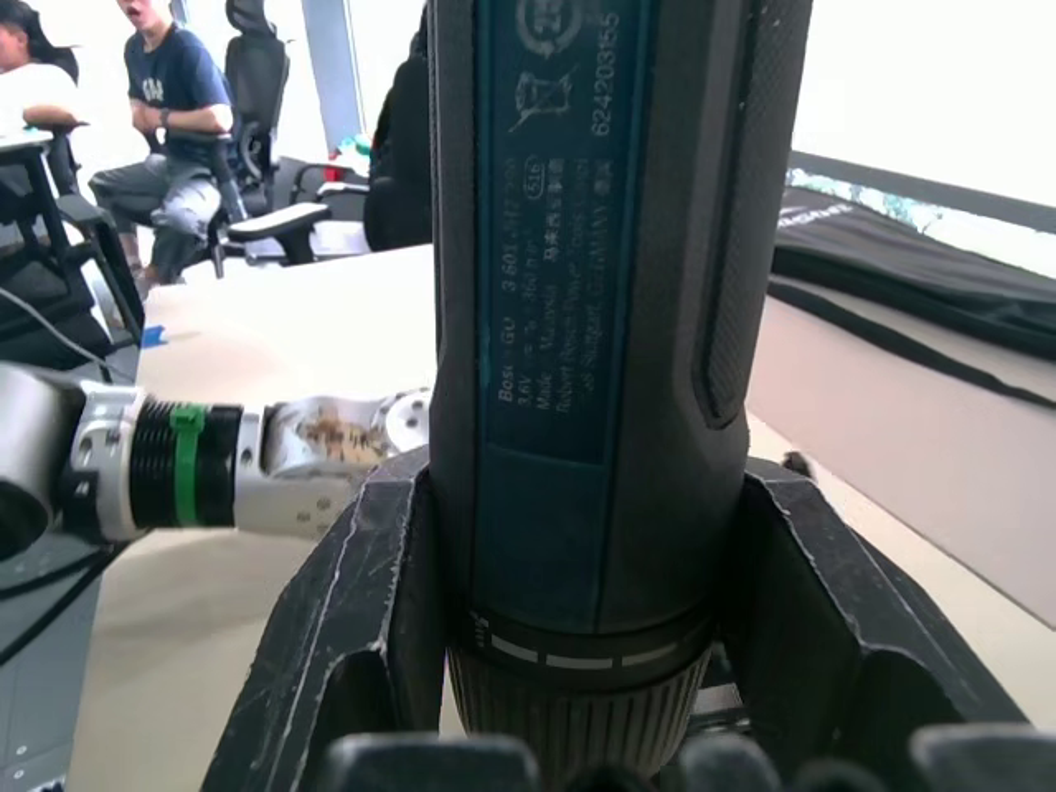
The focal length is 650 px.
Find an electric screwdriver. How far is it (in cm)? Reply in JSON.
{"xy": [614, 132], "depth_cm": 5.6}
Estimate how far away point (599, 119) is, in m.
0.056
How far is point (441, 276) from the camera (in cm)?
6.5
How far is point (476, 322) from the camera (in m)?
0.064
